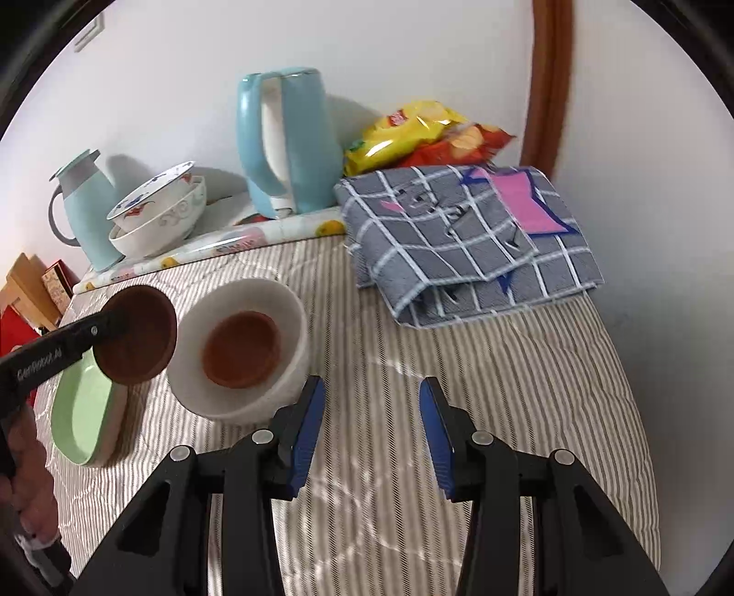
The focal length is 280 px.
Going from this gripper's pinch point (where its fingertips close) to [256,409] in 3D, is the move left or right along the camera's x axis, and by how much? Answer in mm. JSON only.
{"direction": "left", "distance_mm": 74}

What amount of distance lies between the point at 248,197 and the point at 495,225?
0.41 meters

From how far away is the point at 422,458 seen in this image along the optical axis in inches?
7.28

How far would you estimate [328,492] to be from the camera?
17.2 cm

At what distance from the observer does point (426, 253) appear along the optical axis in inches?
9.32

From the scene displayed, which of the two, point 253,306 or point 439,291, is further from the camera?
point 439,291

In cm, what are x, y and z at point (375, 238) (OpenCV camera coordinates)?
(0.2, -6.5, 24.2)

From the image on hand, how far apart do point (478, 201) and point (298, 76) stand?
10.18 inches

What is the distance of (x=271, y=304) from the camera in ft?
0.74

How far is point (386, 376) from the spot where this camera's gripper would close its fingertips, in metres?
0.10

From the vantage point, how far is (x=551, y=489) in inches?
2.13

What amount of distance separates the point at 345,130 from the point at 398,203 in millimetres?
240

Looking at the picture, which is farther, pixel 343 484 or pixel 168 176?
pixel 168 176

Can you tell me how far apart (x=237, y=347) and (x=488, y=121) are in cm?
53.3

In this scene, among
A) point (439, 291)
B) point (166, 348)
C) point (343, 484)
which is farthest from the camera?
point (439, 291)

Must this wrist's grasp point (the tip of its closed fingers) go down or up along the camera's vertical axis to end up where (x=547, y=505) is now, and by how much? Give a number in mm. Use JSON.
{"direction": "down", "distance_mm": 17}

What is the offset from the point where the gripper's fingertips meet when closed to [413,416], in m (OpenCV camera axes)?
(0.029, 0.044, 0.076)

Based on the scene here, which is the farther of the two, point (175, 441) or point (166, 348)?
point (175, 441)

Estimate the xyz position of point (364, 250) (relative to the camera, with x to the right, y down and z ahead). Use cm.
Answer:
(-0.9, -5.7, 25.7)

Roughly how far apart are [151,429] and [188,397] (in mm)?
109

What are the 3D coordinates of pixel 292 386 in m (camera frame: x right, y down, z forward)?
(-0.053, 0.049, 0.176)

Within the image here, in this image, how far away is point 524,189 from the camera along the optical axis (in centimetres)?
27.6

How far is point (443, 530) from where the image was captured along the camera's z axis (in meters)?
0.15

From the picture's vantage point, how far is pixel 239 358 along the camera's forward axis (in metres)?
0.21

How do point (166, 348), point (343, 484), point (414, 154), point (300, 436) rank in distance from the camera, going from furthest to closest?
point (414, 154)
point (343, 484)
point (166, 348)
point (300, 436)

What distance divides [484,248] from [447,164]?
0.13 meters

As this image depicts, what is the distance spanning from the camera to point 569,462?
0.06 metres
